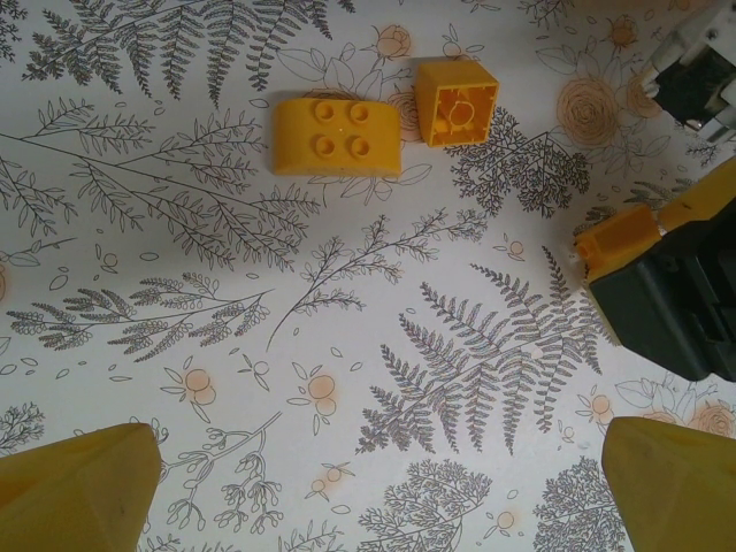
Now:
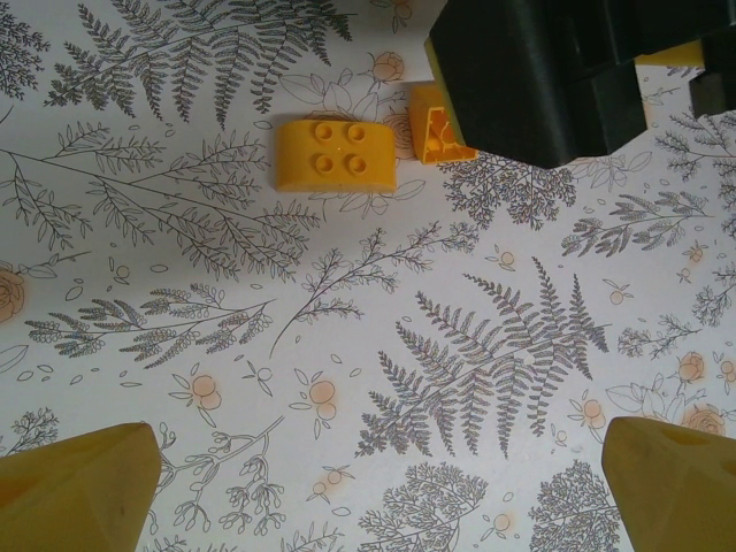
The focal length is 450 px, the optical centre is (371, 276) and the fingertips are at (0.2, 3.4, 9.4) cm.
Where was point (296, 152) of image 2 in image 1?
[294, 133]
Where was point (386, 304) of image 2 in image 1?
[389, 295]
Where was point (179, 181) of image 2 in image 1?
[170, 163]
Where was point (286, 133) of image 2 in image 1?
[285, 113]
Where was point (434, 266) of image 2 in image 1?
[439, 255]
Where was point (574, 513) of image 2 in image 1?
[579, 510]
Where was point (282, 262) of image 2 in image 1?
[279, 251]
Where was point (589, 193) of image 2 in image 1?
[603, 180]
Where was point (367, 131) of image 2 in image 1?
[371, 111]
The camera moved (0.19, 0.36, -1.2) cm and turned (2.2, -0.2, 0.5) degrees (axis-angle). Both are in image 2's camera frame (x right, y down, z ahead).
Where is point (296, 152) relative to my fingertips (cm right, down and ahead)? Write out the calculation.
In image 1: (294, 133)
Lens distortion: small
Without the rotation = (294, 133) rotated by (-2.2, 0.2, -0.5) degrees = (295, 153)
Parallax in x = 295 - 296 = -1 px, too small to triangulate
Depth by eye ≈ 21.9 cm
Right of the camera = (x - centre x) · depth / focal length = (296 - 371) · 21.9 / 450 = -3.6 cm
Down from the camera = (y - centre y) · depth / focal length = (152 - 276) · 21.9 / 450 = -6.0 cm
Offset = (right, down, depth) - fingertips = (-3.6, -6.0, 21.9) - (0.2, 3.4, 9.4) = (-3.8, -9.4, 12.5) cm
Between the fingers? no
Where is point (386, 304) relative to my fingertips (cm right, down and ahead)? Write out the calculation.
In image 1: (389, 295)
Lens distortion: small
Without the rotation = (389, 295) rotated by (-2.2, 0.2, -0.5) degrees = (391, 312)
Parallax in y = 312 - 304 = 8 px, too small to triangulate
Depth by eye ≈ 23.9 cm
Right of the camera = (x - centre x) · depth / focal length = (386 - 371) · 23.9 / 450 = 0.8 cm
Down from the camera = (y - centre y) · depth / focal length = (304 - 276) · 23.9 / 450 = 1.5 cm
Offset = (right, down, depth) - fingertips = (0.8, 1.5, 23.9) - (0.2, 3.4, 9.4) = (0.6, -1.9, 14.5) cm
Between the fingers? no
